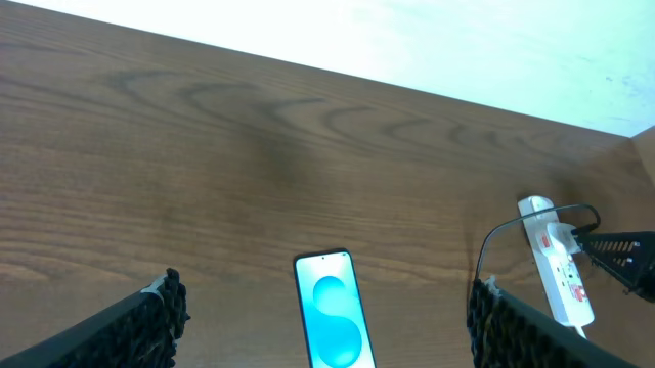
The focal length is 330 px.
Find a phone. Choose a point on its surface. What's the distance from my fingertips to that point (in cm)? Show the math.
Where the fingertips would meet: pixel (326, 301), depth ~ 9.5 cm
Phone: pixel (338, 340), depth ~ 38.1 cm
Forward = object depth - fingertip depth = 38.1 - 9.5 = 28.6 cm
Right of the fingertips ~ 1.0 cm
Down from the fingertips ~ 14.7 cm
Distance = sqrt(forward**2 + right**2 + down**2) = sqrt(28.6**2 + 1.0**2 + 14.7**2) = 32.2 cm
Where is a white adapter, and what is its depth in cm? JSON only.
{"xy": [554, 244], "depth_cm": 50.0}
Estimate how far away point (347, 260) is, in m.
0.425
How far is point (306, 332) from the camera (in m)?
0.378
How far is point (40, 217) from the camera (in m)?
0.341
